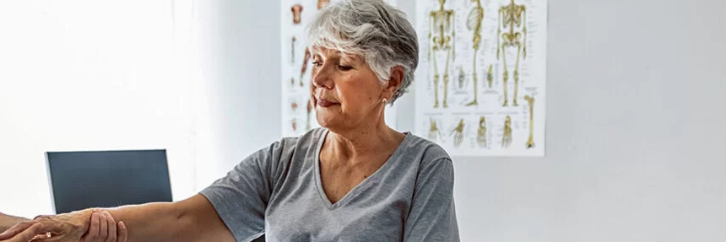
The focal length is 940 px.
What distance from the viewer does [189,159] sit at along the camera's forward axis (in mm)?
3864

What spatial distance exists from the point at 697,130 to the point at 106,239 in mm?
2028

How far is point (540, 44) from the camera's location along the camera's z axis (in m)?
3.29

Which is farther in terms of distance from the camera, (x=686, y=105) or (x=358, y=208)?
(x=686, y=105)

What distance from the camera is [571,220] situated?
3269 millimetres

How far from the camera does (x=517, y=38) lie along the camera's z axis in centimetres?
332

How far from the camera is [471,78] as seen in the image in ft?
11.2

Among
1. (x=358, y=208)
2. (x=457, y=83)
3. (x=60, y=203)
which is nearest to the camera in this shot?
(x=358, y=208)

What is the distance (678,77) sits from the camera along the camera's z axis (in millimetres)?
3108

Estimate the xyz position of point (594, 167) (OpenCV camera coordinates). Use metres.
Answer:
(0.78, 0.16, 3.23)

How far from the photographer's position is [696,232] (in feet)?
10.2

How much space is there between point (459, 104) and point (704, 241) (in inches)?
36.5

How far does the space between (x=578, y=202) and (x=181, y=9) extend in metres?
1.76

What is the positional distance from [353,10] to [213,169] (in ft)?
7.47

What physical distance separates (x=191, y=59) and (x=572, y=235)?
1.69 meters

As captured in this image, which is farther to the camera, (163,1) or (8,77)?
(163,1)

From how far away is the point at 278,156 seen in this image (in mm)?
1900

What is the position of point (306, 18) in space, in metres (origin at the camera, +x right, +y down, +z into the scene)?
(-0.22, -0.40, 3.68)

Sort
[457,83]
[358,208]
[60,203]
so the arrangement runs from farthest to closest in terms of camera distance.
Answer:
[457,83] → [60,203] → [358,208]

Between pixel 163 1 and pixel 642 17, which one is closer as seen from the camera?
pixel 642 17

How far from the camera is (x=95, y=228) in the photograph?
5.99ft

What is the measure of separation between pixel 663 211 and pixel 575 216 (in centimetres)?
29

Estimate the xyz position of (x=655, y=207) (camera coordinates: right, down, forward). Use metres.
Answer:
(0.96, 0.28, 3.15)
